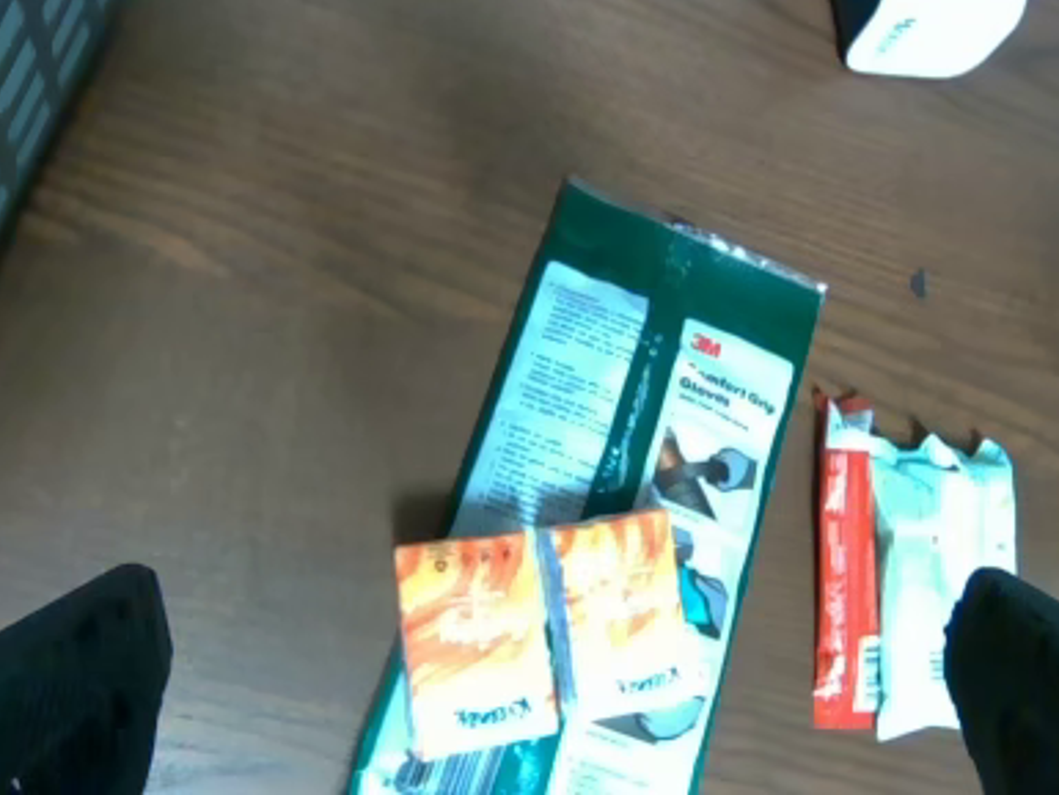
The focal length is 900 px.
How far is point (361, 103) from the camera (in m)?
0.421
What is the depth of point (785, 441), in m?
0.426
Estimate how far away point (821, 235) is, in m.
0.467
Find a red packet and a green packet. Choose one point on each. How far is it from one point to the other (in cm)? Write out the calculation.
Red packet: pixel (848, 658), depth ≈ 39.6 cm
Green packet: pixel (639, 400), depth ≈ 40.6 cm
Difference in the image plane ≈ 14.7 cm
Depth difference = 40.6 − 39.6 = 1.0 cm
Distance = √(difference in the image plane² + depth difference²) = √(14.7² + 1.0²) = 14.7 cm
